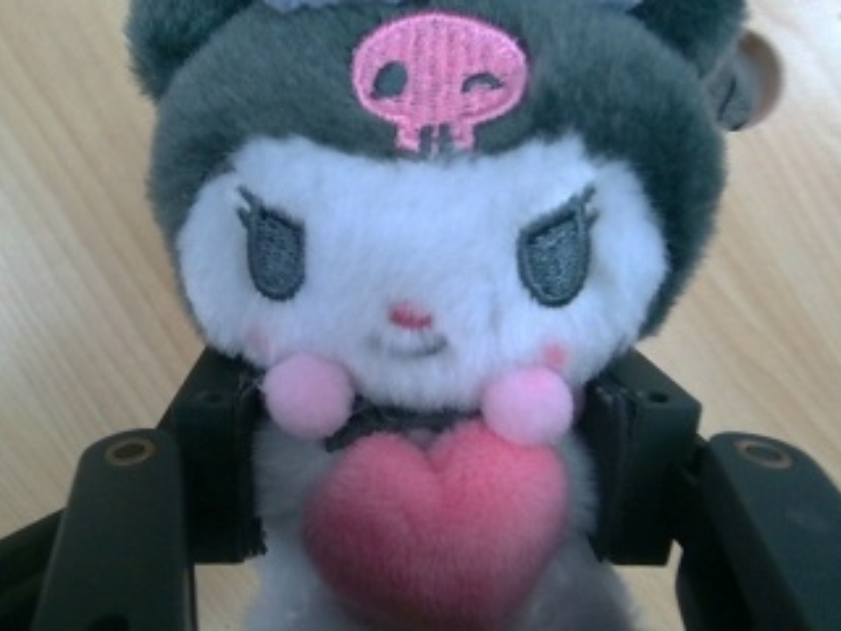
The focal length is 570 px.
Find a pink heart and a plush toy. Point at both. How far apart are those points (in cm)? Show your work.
Pink heart: pixel (432, 524), depth ~ 6.8 cm
Plush toy: pixel (437, 177), depth ~ 6.7 cm
Gap across the image ~ 4.1 cm
Depth gap = 6.8 - 6.7 = 0.1 cm
Straight-line distance = sqrt(gap across the image**2 + depth gap**2) = sqrt(4.1**2 + 0.1**2) = 4.1 cm
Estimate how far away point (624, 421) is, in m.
0.073
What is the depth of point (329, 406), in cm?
7.2
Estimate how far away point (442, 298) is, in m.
0.069
